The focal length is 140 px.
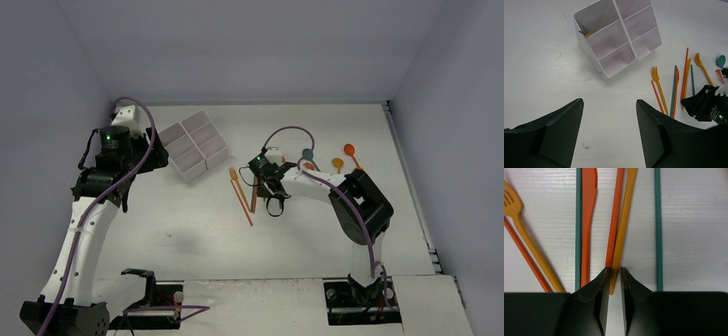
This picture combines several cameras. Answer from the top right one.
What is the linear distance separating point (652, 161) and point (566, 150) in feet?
0.205

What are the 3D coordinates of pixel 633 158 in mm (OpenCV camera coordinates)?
(55, 213, 400)

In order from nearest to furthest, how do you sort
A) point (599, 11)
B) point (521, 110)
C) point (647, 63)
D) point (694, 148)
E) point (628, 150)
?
1. point (694, 148)
2. point (599, 11)
3. point (521, 110)
4. point (628, 150)
5. point (647, 63)

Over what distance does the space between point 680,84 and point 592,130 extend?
325mm

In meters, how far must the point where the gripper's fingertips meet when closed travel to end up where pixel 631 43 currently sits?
0.226

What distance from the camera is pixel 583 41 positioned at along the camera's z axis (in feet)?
1.021

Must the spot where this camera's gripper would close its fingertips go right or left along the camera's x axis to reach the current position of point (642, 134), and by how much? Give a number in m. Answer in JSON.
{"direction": "right", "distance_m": 0.030}

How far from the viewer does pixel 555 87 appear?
37.0 centimetres

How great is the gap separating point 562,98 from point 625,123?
193 millimetres

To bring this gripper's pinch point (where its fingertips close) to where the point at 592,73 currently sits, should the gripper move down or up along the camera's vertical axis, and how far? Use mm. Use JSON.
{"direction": "up", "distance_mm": 53}

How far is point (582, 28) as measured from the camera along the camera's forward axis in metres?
0.334

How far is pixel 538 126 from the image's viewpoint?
0.074 m

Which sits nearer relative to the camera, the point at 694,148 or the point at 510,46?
the point at 694,148

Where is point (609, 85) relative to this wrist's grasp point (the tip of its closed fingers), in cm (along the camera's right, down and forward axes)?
(-1.0, -2.0, 25.6)

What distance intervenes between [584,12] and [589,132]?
0.298 meters

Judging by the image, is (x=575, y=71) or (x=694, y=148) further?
(x=575, y=71)

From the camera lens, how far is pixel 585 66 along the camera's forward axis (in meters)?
0.394

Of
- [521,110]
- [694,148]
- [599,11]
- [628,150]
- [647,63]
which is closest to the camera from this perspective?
[694,148]

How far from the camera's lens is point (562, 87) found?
37.5 centimetres

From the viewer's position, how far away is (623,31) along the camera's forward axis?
326 millimetres

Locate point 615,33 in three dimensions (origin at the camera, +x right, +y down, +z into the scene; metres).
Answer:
(0.002, -0.140, 0.365)

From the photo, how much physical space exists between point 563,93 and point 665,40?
372 mm

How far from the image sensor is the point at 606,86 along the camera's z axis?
403mm

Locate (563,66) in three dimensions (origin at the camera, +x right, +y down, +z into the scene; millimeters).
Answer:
(-142, -54, 380)

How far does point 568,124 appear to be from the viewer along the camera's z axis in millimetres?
106

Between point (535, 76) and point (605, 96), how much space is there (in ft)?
0.642
